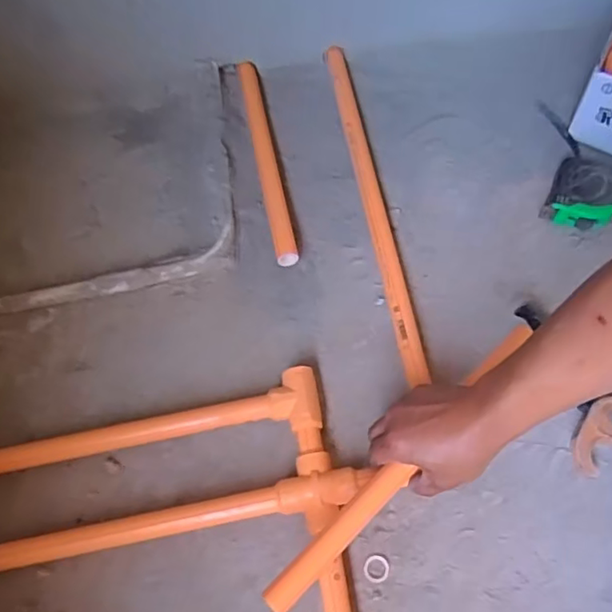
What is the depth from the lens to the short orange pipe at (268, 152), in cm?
74.5
